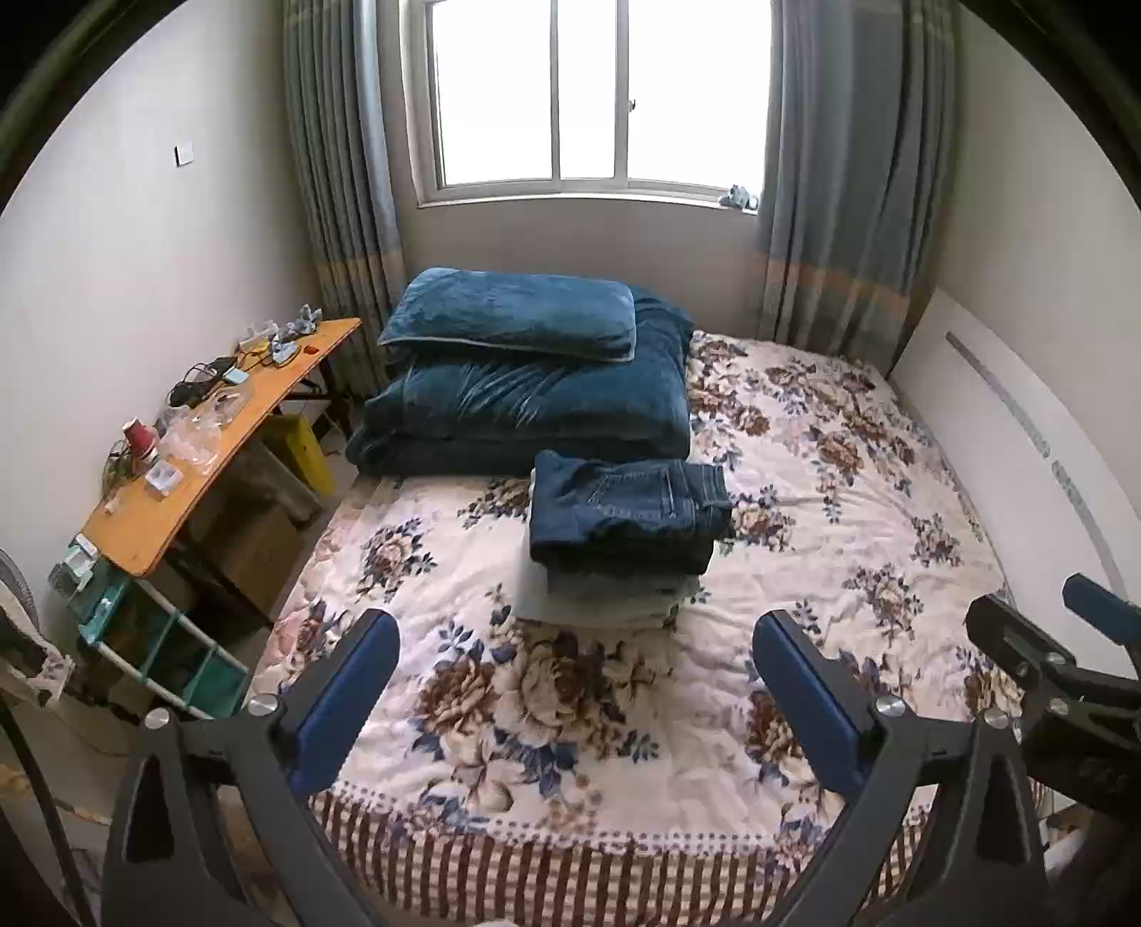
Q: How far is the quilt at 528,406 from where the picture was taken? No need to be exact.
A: 95cm
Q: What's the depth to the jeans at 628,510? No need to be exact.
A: 60cm
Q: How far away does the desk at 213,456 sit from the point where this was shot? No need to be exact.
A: 77cm
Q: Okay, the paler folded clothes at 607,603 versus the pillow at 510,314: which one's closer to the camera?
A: The paler folded clothes
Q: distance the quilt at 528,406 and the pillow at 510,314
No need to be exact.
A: 27cm
